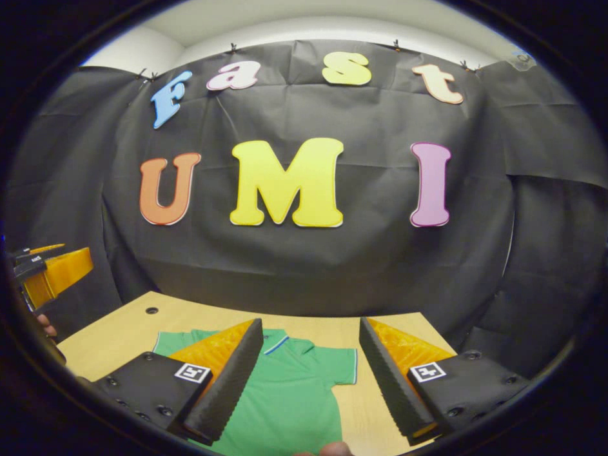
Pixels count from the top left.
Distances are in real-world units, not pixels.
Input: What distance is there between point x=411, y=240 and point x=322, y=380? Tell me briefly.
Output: Around 52.0 centimeters.
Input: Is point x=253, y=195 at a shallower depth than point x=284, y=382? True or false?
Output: False.
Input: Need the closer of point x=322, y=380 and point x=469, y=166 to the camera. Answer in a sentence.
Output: The closer one is point x=322, y=380.
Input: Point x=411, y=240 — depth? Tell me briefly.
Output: Approximately 59.3 centimeters.
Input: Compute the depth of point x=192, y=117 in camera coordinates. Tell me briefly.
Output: Maybe 61.8 centimeters.
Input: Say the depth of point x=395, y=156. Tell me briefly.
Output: Maybe 58.1 centimeters.
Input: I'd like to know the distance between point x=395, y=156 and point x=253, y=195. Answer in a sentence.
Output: My estimate is 47.4 centimeters.
